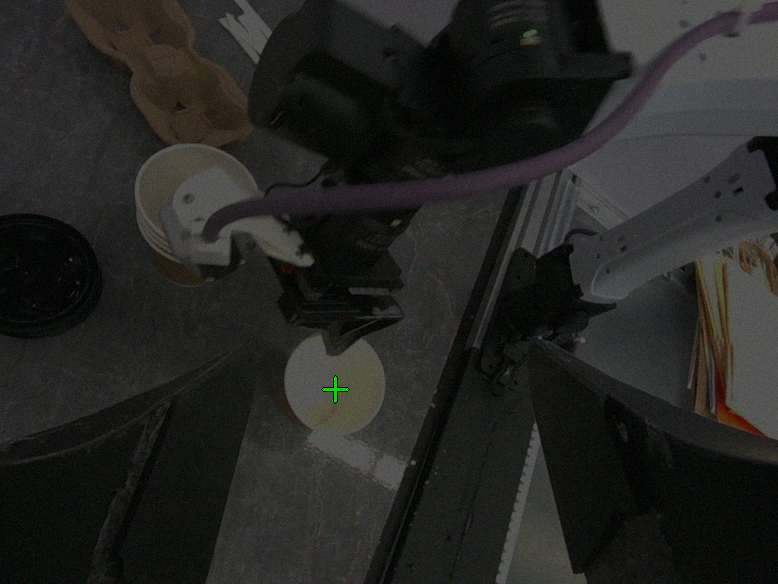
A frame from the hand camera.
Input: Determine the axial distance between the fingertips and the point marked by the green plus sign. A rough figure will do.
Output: 149 millimeters
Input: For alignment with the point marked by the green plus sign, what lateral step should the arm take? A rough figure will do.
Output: Left by 59 millimeters
